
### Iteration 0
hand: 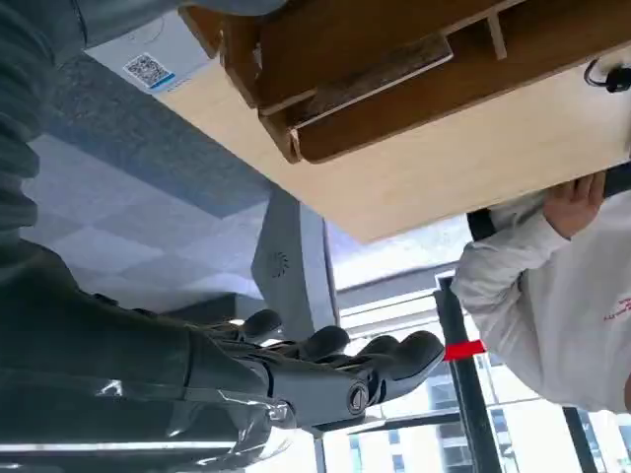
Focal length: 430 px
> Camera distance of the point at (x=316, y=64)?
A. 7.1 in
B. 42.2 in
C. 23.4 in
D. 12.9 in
A

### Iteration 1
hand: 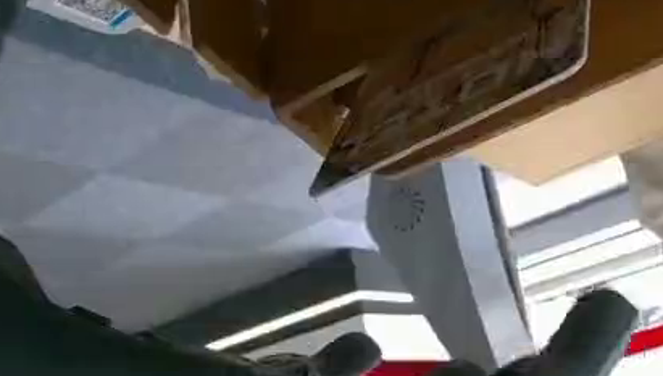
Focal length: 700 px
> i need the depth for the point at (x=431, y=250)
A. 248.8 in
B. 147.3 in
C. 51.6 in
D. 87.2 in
C
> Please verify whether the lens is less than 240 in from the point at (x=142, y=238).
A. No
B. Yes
B
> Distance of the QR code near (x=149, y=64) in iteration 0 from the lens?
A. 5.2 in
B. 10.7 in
B
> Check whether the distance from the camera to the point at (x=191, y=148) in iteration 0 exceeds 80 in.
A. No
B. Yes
A
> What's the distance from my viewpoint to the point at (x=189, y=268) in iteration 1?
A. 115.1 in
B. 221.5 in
A
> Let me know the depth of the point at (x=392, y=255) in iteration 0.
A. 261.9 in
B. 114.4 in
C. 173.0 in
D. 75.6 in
B
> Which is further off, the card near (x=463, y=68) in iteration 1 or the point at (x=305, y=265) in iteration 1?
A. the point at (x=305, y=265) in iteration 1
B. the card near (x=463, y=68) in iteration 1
A
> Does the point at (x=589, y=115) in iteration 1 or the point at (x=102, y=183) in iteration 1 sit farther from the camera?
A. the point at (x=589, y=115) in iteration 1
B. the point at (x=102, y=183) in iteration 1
B
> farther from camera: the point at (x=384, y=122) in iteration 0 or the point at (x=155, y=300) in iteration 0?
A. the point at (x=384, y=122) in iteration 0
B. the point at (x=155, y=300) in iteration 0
B
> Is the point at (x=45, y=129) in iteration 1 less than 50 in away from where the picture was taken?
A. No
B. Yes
A
